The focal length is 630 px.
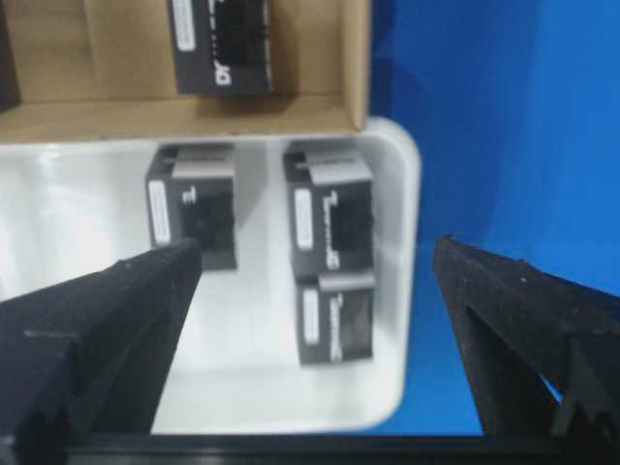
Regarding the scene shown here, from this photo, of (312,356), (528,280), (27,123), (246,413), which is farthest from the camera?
(246,413)

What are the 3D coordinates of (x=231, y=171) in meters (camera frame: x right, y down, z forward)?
(-0.041, -0.038, 0.347)

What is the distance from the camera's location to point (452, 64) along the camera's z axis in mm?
379

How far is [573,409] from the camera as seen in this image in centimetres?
9.5

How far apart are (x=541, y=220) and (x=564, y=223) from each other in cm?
1.8

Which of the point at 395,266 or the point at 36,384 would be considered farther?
the point at 395,266

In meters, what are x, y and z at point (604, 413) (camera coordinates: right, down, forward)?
(0.041, 0.023, 0.085)

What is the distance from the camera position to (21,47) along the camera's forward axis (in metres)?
0.351

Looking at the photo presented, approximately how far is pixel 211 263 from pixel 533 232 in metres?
0.226

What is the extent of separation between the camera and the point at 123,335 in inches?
4.24

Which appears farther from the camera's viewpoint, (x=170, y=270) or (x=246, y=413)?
(x=246, y=413)

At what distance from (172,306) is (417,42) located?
286 mm

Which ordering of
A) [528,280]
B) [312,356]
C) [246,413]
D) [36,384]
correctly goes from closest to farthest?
1. [36,384]
2. [528,280]
3. [312,356]
4. [246,413]

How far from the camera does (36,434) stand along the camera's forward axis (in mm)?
80

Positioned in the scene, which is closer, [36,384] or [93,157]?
[36,384]

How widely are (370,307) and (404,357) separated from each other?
2.82 inches

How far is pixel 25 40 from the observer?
0.349 meters

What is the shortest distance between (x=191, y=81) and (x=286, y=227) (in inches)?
5.09

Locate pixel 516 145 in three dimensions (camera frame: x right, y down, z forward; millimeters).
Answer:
(136, -62, 407)

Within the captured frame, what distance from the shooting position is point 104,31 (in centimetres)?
35.1

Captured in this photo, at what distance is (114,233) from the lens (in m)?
0.405

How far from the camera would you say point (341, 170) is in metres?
0.362

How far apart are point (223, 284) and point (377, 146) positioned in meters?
0.142
